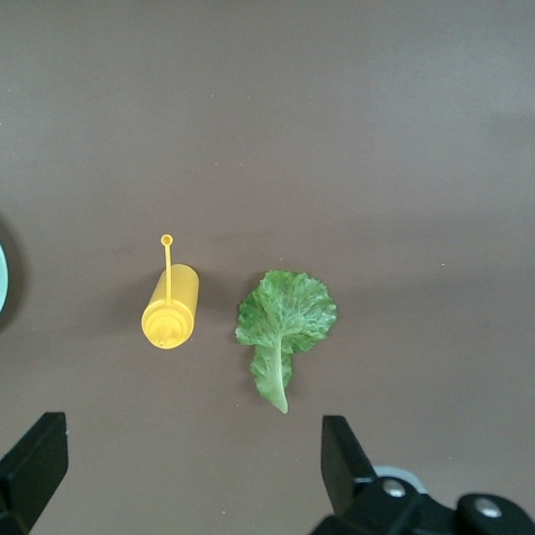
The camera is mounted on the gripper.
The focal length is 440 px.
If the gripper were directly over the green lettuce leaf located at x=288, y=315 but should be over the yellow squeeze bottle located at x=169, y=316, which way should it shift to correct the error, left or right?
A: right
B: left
B
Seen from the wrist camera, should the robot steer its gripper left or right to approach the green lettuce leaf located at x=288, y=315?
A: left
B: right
B
